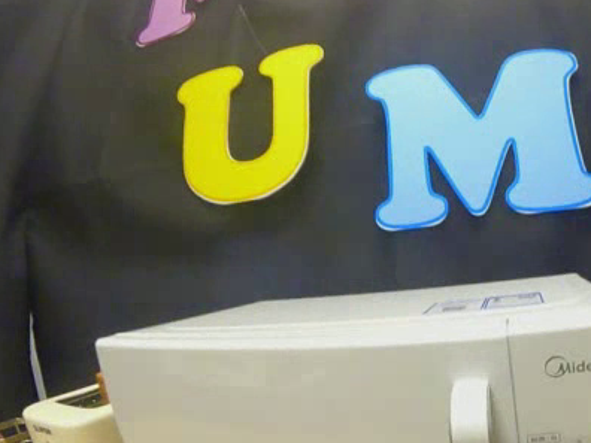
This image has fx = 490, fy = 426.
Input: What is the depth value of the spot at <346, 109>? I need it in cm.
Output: Maybe 79.8 centimetres.
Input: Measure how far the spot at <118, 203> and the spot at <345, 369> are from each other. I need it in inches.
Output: Around 31.9 inches.
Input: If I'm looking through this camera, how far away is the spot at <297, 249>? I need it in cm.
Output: About 79.3 centimetres.
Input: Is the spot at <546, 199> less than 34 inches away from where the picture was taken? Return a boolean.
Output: True
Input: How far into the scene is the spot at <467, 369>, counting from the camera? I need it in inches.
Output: Looks like 9.1 inches.
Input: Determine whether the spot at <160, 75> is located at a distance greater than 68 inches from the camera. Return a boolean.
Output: False
